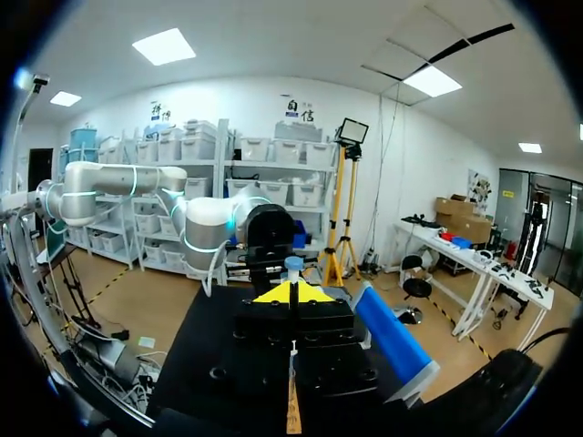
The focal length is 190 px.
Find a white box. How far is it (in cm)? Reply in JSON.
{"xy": [306, 193], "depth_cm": 184.5}
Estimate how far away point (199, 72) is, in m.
1.813
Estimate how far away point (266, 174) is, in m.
2.264
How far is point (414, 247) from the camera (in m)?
2.711
